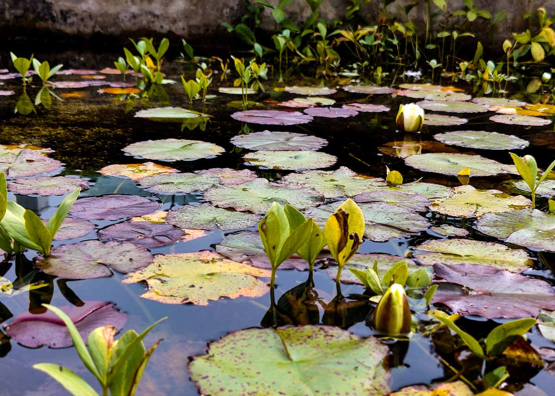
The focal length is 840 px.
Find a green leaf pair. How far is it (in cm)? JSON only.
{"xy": [103, 359], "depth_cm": 72.6}
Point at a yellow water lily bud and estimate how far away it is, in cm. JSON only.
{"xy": [393, 312], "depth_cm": 85.8}
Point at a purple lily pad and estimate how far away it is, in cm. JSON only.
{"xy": [58, 330], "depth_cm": 85.0}
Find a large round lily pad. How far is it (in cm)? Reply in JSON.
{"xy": [199, 278], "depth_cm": 96.7}
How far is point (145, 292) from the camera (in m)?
0.942
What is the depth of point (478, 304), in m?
0.918
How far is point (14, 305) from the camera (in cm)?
90.1
